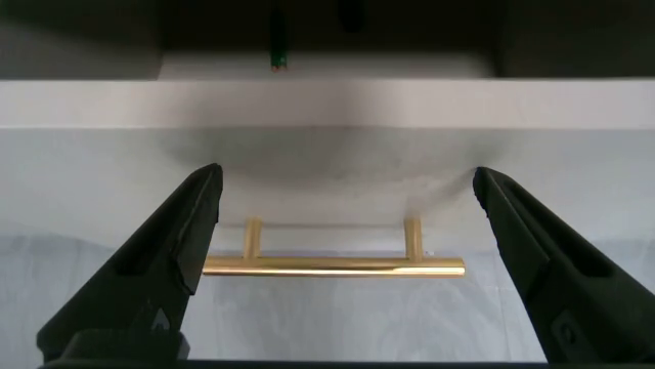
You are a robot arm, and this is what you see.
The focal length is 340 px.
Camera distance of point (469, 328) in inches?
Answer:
Roughly 24.0 inches from the viewpoint.
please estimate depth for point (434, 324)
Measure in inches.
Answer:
That's 24.0 inches.
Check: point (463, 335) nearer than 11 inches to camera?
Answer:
No
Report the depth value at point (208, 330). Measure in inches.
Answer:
Looks like 24.2 inches.
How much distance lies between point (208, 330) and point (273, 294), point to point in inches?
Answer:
Estimated: 5.3 inches.
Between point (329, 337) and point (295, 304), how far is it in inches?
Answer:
3.3 inches or so.
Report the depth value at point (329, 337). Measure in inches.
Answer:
I'd say 23.7 inches.
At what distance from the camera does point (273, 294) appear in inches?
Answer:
25.0 inches or so.
